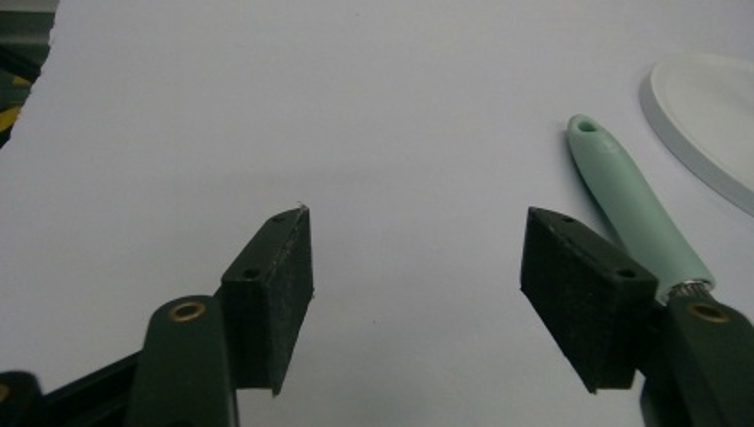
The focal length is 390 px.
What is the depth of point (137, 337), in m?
0.134
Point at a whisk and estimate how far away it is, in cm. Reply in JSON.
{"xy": [637, 209], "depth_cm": 17.9}
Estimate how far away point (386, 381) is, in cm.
13.7
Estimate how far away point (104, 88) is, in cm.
20.8
